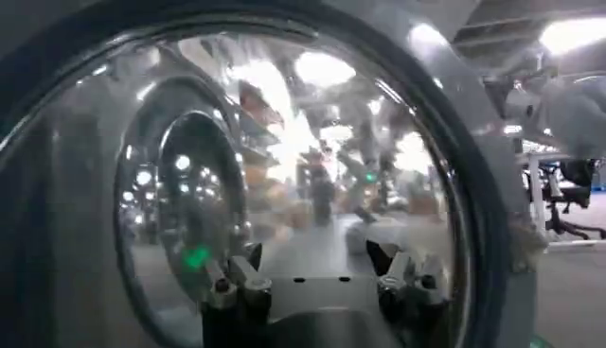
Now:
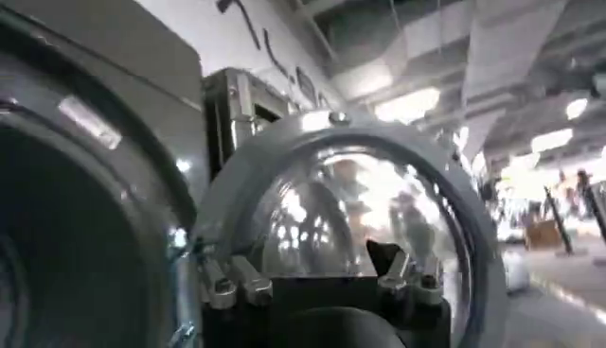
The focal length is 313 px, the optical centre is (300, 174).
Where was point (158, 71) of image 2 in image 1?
out of view
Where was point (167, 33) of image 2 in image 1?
out of view
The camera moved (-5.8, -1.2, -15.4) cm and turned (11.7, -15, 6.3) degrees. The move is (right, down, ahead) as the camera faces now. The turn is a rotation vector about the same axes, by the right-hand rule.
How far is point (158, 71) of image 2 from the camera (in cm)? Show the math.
Same point in image 1: out of view, so can't triangulate
Depth by eye ≈ 49.8 cm
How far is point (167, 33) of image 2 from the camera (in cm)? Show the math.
Same point in image 1: out of view, so can't triangulate
Depth by eye ≈ 53.5 cm
